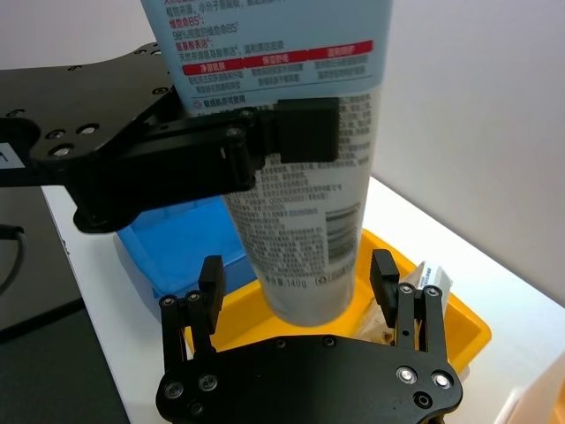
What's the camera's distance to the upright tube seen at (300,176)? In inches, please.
5.2 inches.
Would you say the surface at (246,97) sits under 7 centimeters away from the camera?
No.
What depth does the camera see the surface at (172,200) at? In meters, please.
I'd estimate 0.112 meters.
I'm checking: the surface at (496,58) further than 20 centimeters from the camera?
Yes.
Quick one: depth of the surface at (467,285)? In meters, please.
Looks like 0.460 meters.
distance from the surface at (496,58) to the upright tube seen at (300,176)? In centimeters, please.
Best guess: 41.8 centimeters.
